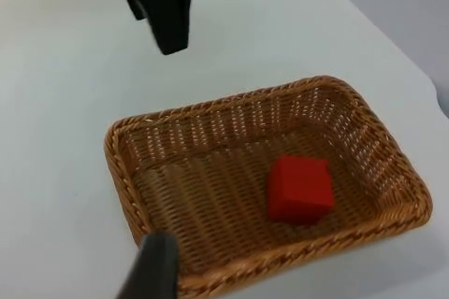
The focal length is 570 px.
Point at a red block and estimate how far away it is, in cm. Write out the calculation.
Location: (300, 191)
Opposite edges: (300, 158), (300, 224)
Size in pixels = 224 - 158 = 66 px
Physical size ≈ 6.8 cm
Depth = focal length × physical size / size in pixels = 570 × 6.8 / 66 = 58.7 cm
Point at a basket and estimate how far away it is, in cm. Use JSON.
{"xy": [190, 165], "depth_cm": 61.7}
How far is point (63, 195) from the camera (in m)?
0.588
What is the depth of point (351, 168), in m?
0.637
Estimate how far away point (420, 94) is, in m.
0.742
